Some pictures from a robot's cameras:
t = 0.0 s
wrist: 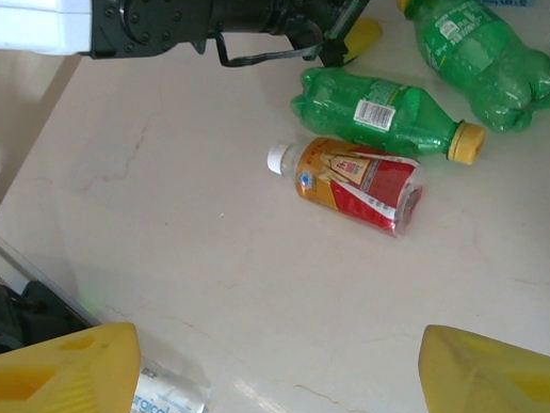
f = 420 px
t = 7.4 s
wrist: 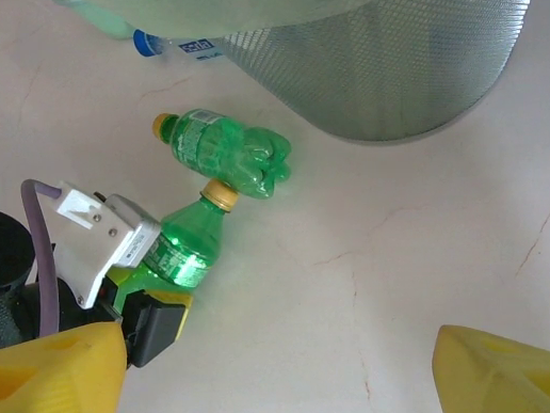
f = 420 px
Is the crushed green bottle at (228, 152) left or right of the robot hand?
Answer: Left
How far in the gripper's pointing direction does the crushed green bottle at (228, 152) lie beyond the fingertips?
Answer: 27.2 cm
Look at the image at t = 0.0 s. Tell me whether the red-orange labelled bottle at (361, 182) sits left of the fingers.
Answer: No
